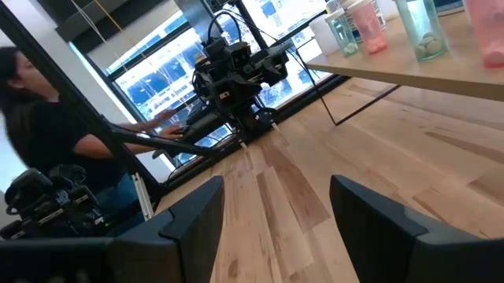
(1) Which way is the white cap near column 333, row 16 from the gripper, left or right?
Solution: right
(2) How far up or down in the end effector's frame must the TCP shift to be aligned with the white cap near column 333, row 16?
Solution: up by 9.4 centimetres
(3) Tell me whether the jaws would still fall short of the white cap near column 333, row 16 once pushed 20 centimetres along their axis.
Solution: yes
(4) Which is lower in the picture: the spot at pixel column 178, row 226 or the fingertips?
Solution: the spot at pixel column 178, row 226
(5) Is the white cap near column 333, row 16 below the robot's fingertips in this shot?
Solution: no
